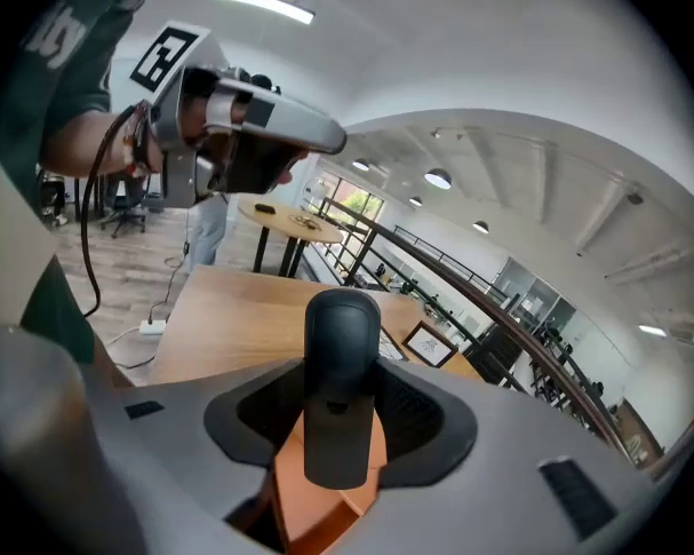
What's the camera's distance to pixel (282,309)? Report lengths in feet.
It's roughly 1.5 ft from the lens.
am i right that pixel (469,179) is further from camera than pixel (411,262)
No.
I want to know how far pixel (421,323) is from the camera. Report lengths in feet.
Roughly 1.7 ft.
Depth reading at pixel (429,250)? Report lengths in feet.
Roughly 22.1 ft from the viewpoint.
